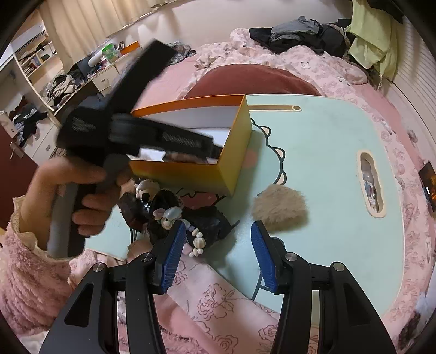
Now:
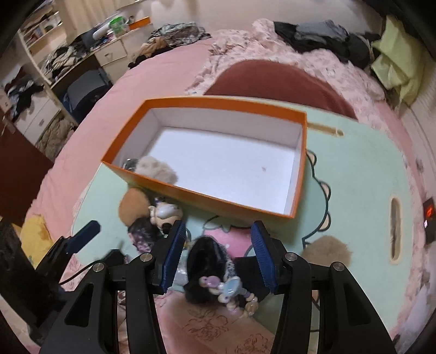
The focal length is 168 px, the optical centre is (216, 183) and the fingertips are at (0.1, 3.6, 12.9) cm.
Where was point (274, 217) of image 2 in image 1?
[211, 170]
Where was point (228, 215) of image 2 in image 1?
[189, 181]
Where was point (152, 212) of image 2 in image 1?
[137, 189]
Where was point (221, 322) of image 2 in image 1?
[180, 267]
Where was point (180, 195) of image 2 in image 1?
[153, 170]
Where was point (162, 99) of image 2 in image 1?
[146, 108]
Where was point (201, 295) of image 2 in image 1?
[158, 233]
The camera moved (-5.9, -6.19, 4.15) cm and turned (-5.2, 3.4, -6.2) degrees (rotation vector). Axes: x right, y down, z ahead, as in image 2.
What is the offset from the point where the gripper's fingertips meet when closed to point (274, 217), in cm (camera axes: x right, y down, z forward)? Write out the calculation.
Same point in image 1: (211, 170)
Lens distortion: small
Without the rotation = (211, 170) rotated by (5.2, -3.4, 6.2) degrees = (203, 153)
Shift in x = 203 - 274 = -71 px
Pixels from centre = 203 - 216 = -13 px
Depth = (focal length × move right - pixels from centre × move ahead) / shift = (168 × (-5.9) - (-13) × 4.15) / (-71) = (-991.2 - (-53.95)) / (-71) = -937.25 / (-71) = 13.2 cm
Right of the camera ≈ 4.8 cm
Down from the camera ≈ 2.8 cm
Offset = (right, down, depth) - fingertips = (4.8, 2.8, 13.2) - (0.1, 3.6, 12.9) = (4.7, -0.8, 0.3) cm
If I closed now, would that point be between the fingertips? maybe
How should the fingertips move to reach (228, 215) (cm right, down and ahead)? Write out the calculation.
Same point in image 1: (189, 181)
Lens distortion: small
Without the rotation = (189, 181) rotated by (5.2, -3.4, 6.2) degrees = (180, 162)
Shift in y = 162 - 215 = -53 px
Pixels from centre = 162 - 183 = -21 px
Depth = (focal length × move down - pixels from centre × move ahead) / shift = (168 × (-6.19) - (-21) × 4.15) / (-53) = (-1039.92 - (-87.15)) / (-53) = -952.77 / (-53) = 18.0 cm
Right of the camera = (x - centre x) × depth / focal length = (228 - 216) × 18.0 / 168 = 1.3 cm
Down from the camera = (y - centre y) × depth / focal length = (215 - 183) × 18.0 / 168 = 3.4 cm
Offset = (right, down, depth) - fingertips = (1.3, 3.4, 18.0) - (0.1, 3.6, 12.9) = (1.2, -0.2, 5.1) cm
If I closed now, would that point be between the fingertips? no
